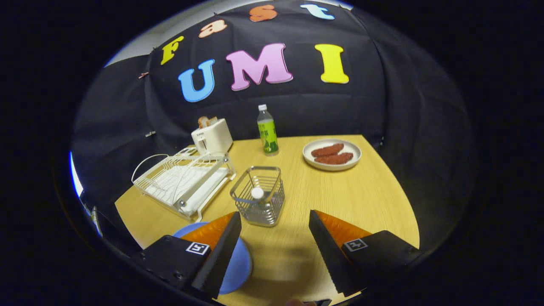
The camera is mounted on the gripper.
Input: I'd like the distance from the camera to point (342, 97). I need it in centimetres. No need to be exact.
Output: 61
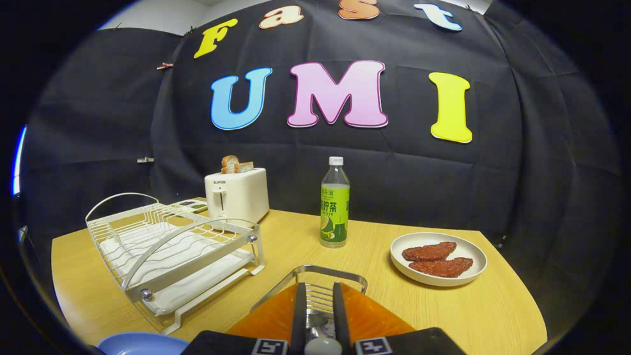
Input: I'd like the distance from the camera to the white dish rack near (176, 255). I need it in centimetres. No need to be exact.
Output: 33
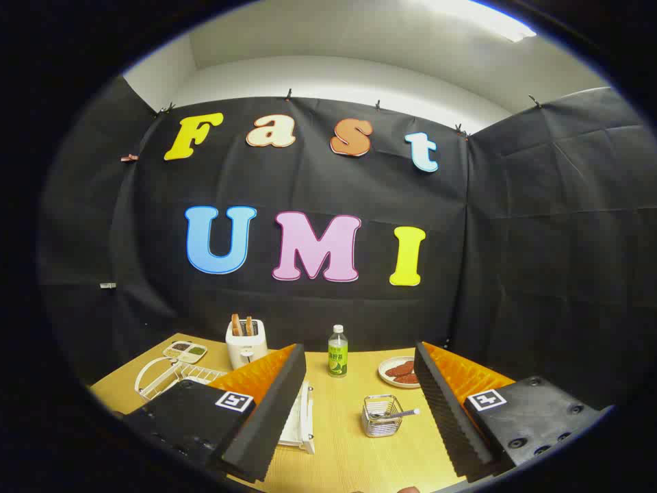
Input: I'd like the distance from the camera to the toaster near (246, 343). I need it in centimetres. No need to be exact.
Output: 55
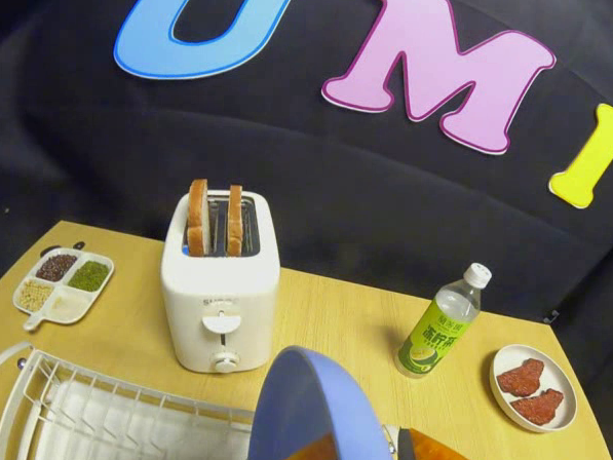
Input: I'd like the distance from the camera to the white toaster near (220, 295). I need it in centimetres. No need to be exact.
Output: 30
